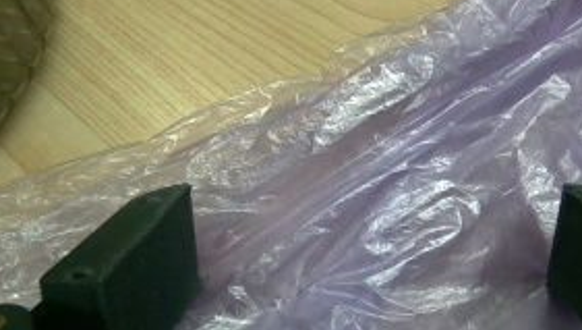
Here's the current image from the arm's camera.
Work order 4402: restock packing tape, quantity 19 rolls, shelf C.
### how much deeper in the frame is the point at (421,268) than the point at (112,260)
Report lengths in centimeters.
Close to 3.4 cm.

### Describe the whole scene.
A crumpled, translucent sheet with a purple tint stretches across a light surface with a wood-grain pattern. Dark gripper fingers show at the lower left and right edge, and part of a brownish-green object is visible in the top left corner.

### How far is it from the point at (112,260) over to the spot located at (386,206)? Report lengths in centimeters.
roughly 6.4 cm

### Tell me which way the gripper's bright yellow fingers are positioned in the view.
The gripper's fingers are dark, nearly black, not bright yellow, and they sit at the lower left and the right edge.

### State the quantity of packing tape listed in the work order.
19 rolls

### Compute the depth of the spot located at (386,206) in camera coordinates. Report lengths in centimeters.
Estimated at 10.7 cm.

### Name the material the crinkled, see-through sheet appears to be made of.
Thin plastic film

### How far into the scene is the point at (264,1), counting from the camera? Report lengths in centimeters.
I'd estimate 15.0 cm.

